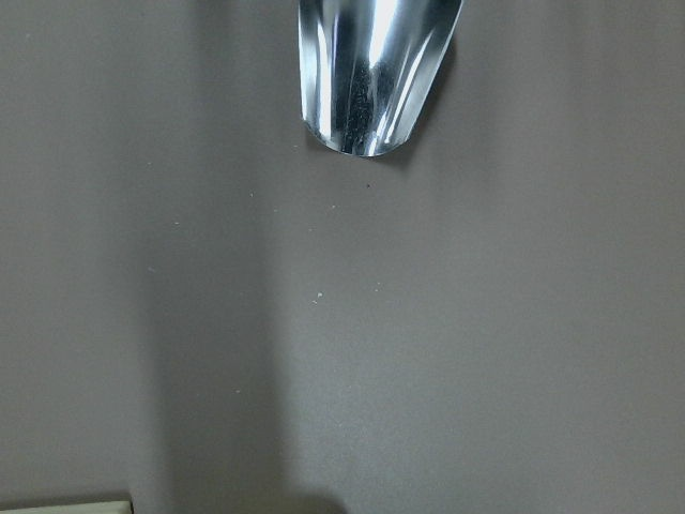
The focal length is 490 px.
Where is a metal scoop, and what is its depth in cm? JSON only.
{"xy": [371, 54], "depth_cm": 30.1}
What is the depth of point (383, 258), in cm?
33.5
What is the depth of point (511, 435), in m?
0.343
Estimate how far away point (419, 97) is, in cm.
30.3
